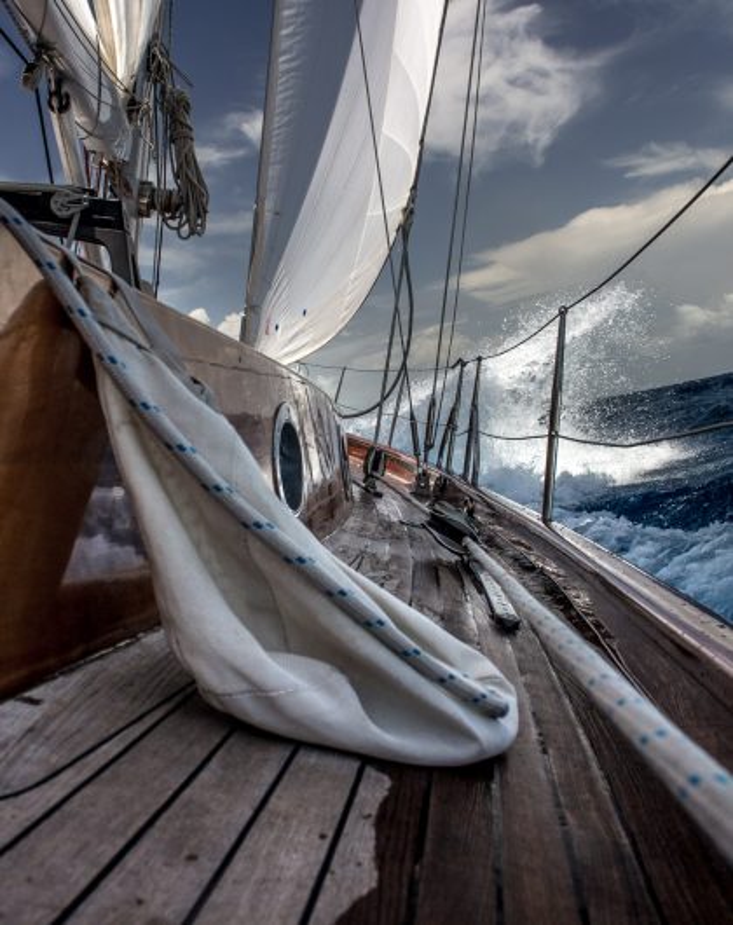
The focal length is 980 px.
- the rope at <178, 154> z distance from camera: 2.812 metres.
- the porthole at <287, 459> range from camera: 2.013 metres.
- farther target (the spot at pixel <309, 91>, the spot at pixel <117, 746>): The spot at pixel <309, 91>.
